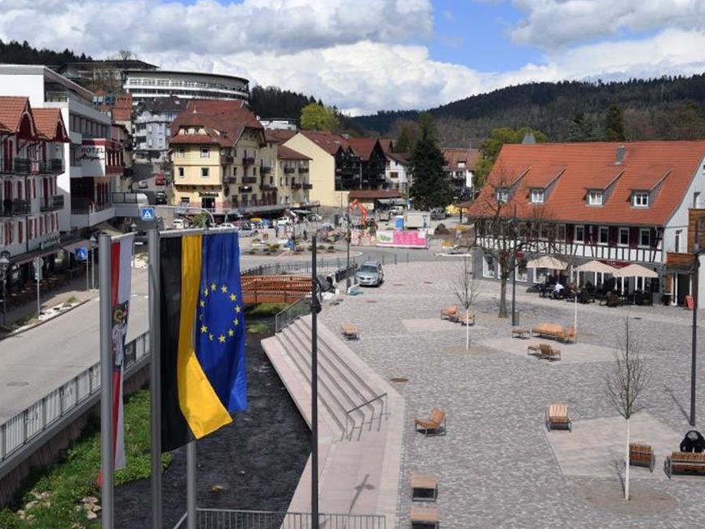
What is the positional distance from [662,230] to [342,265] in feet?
75.3

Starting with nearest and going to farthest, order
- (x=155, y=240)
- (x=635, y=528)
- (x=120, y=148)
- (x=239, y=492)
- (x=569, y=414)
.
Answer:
1. (x=155, y=240)
2. (x=635, y=528)
3. (x=239, y=492)
4. (x=569, y=414)
5. (x=120, y=148)

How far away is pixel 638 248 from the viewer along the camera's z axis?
5093 cm

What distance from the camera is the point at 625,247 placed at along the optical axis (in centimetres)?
5160

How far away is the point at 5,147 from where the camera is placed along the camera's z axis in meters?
46.3

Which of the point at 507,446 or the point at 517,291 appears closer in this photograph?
the point at 507,446

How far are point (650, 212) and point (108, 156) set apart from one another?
37571mm

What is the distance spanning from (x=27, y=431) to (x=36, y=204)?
3166cm

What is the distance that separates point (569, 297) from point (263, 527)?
3379 centimetres

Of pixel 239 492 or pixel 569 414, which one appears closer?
pixel 239 492

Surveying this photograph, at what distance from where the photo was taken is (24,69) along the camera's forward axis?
6055cm

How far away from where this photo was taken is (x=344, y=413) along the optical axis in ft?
90.0

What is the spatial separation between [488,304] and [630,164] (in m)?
13.3

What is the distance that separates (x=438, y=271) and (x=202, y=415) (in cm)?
5057

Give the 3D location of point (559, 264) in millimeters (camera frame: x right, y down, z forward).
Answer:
(10838, -2, 50071)

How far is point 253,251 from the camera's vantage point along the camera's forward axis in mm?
76912

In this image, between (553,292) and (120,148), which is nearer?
(553,292)

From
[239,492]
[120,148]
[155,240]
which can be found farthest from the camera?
[120,148]

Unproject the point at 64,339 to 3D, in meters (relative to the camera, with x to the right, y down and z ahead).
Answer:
(-11.25, 2.95, 37.02)

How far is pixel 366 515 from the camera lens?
18331 millimetres

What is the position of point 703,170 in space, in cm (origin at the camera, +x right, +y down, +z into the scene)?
(1903, -507, 5188)

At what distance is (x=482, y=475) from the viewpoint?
21.8m

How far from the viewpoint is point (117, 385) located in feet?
40.6
